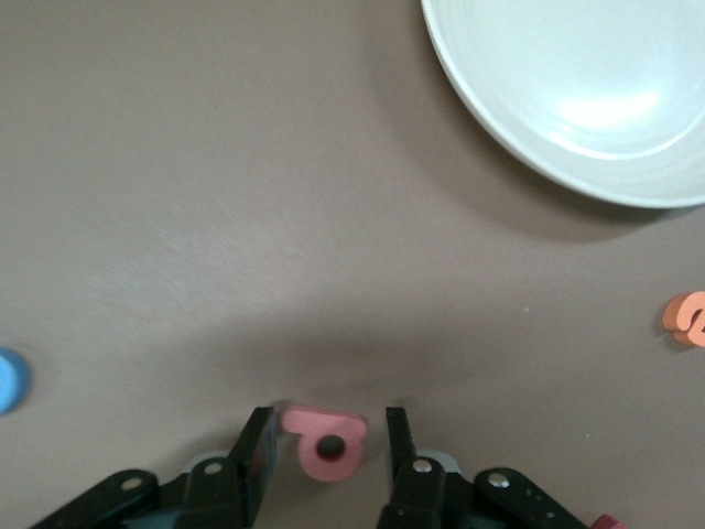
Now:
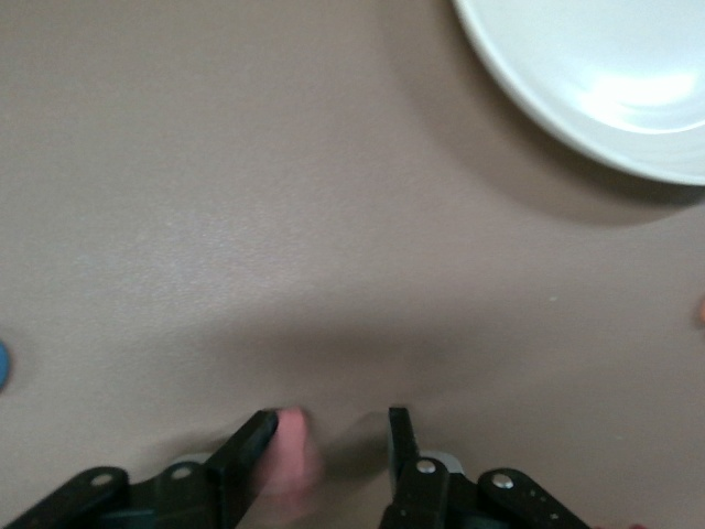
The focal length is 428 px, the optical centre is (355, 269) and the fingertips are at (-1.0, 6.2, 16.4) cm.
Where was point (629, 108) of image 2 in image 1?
[591, 135]
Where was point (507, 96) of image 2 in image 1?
[481, 125]
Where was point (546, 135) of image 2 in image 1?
[516, 161]
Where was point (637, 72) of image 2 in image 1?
[599, 101]
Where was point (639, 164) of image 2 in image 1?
[599, 190]
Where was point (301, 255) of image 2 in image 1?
[294, 273]
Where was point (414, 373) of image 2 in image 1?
[405, 375]
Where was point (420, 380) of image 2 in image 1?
[411, 382]
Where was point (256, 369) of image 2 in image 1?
[257, 377]
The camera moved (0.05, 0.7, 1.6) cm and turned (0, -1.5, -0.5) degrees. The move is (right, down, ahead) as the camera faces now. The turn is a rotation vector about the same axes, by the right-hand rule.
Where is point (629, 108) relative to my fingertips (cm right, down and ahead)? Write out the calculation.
Match in image 1: (591, 135)
Lens distortion: small
With the camera's turn undone = (591, 135) rotated by (0, 1.5, 0.5) degrees = (607, 135)
Disparity in y = 135 - 108 = 27 px
Pixels from centre = 135 - 269 = -134 px
Depth = (focal length × move down - pixels from centre × move ahead) / disparity = (428 × 0.7 - (-134) × 1.6) / 27 = (299.6 - (-214.4)) / 27 = 514 / 27 = 19.0 cm
Right of the camera = (x - centre x) × depth / focal length = (629 - 355) × 19.0 / 428 = 12.2 cm
Down from the camera = (y - centre y) × depth / focal length = (108 - 269) × 19.0 / 428 = -7.1 cm
Offset = (right, down, depth) - fingertips = (12.2, -7.1, 19.0) - (-1.0, 6.2, 16.4) = (13.2, -13.3, 2.6) cm
If I closed now, would that point be between the fingertips? no
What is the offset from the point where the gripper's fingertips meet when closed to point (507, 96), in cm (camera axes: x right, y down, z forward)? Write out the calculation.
Match in image 1: (481, 125)
Lens distortion: small
With the camera's turn undone = (481, 125) rotated by (0, 1.5, 0.5) degrees = (495, 125)
Disparity in y = 125 - 96 = 29 px
Pixels from centre = 125 - 269 = -144 px
Depth = (focal length × move down - pixels from centre × move ahead) / disparity = (428 × 0.7 - (-144) × 1.6) / 29 = (299.6 - (-230.4)) / 29 = 530 / 29 = 18.3 cm
Right of the camera = (x - centre x) × depth / focal length = (507 - 355) × 18.3 / 428 = 6.5 cm
Down from the camera = (y - centre y) × depth / focal length = (96 - 269) × 18.3 / 428 = -7.4 cm
Offset = (right, down, depth) - fingertips = (6.5, -7.4, 18.3) - (-1.0, 6.2, 16.4) = (7.5, -13.6, 1.9) cm
If I closed now, would that point be between the fingertips? no
